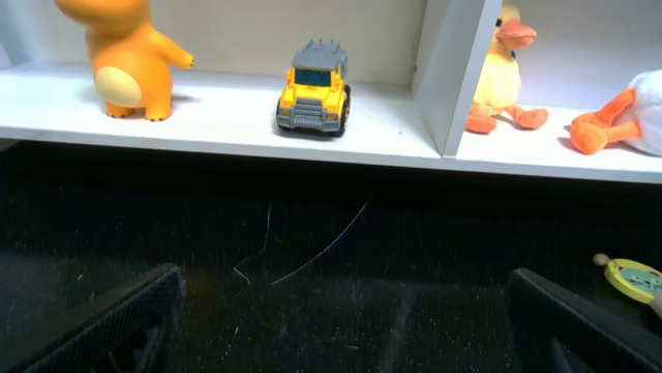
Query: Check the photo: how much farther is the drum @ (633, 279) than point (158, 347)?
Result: About 8.2 inches
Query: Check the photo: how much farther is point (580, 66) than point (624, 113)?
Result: About 2.5 inches
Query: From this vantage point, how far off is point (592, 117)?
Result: About 13.3 inches
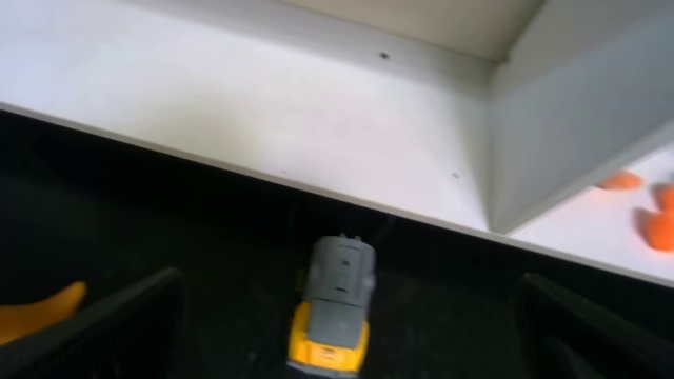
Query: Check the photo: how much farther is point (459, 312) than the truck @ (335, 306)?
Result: About 3.1 inches
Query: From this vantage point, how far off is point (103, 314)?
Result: About 2.9 inches
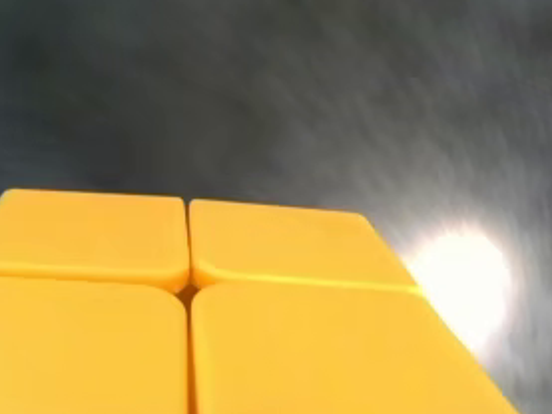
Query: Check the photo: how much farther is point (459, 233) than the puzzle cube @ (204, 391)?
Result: About 6.8 inches
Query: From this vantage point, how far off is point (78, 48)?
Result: About 8.5 inches
